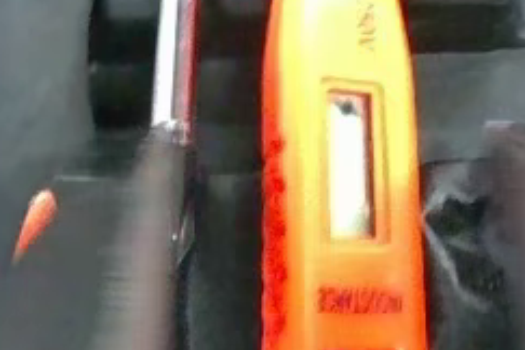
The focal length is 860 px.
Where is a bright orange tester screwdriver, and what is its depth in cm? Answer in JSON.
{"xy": [322, 214], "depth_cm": 9.7}
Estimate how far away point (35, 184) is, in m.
0.102
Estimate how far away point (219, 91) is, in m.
0.117
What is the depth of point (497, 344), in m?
0.099
